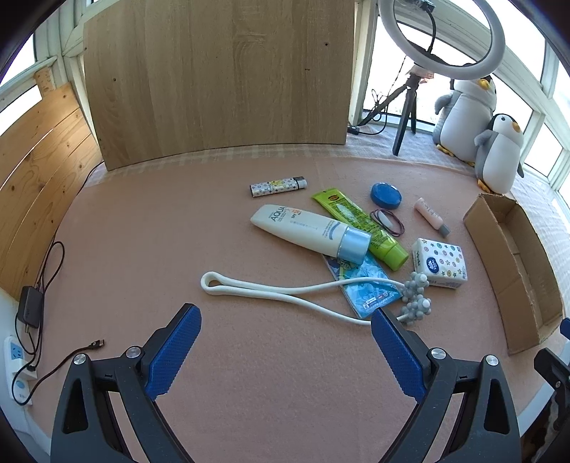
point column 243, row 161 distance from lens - 36.5 cm
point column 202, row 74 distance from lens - 28.3 cm
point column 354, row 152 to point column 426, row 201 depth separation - 7.5 cm
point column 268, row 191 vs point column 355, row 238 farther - point column 268, row 191
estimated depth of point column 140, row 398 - 4.2 cm
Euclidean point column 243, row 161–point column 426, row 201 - 32.8 cm
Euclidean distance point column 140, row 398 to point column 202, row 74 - 43.6 cm
